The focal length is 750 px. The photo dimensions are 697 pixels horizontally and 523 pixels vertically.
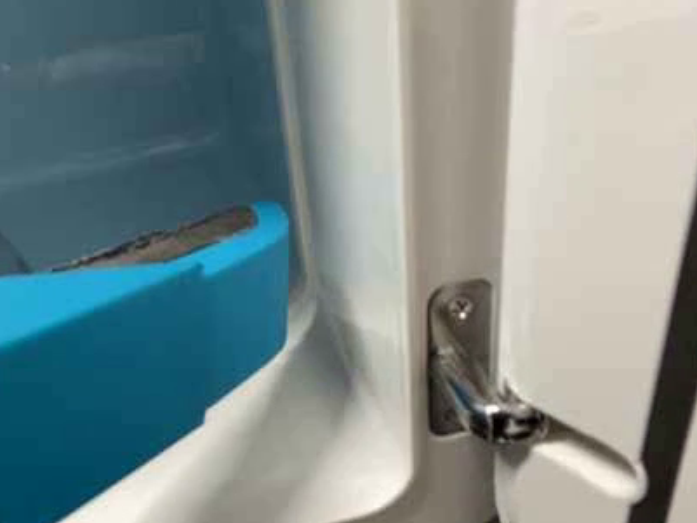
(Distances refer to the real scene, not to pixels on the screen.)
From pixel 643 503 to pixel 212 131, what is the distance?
0.800 ft

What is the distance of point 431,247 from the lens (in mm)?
130

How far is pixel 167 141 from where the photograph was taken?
31.5 centimetres

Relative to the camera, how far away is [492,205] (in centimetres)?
12.5

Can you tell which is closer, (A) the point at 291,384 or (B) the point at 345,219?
(B) the point at 345,219

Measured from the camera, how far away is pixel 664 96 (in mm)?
93

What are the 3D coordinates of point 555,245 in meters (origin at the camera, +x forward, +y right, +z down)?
(0.113, 0.030, -0.002)

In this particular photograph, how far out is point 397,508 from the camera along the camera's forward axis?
0.16 metres

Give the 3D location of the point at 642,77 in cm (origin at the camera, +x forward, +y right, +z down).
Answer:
(9.4, 3.4, -2.1)

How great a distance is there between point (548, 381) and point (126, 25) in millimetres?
231

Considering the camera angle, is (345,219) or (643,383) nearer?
(643,383)

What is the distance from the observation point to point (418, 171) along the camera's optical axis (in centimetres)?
12.2

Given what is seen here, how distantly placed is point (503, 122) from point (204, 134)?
0.22m

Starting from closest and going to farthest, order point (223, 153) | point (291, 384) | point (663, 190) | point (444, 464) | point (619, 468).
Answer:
point (663, 190)
point (619, 468)
point (444, 464)
point (291, 384)
point (223, 153)

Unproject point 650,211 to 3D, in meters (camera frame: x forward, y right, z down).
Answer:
(0.099, 0.037, -0.006)

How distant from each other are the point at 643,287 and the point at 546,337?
0.067 feet

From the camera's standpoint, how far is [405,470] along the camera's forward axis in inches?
6.09

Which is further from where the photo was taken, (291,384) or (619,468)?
(291,384)

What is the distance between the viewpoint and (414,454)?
151 mm

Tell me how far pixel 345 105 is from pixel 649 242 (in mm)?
66

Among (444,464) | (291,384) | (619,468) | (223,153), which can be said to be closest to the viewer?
(619,468)

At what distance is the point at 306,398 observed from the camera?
0.19 metres

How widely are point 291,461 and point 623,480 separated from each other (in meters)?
0.07
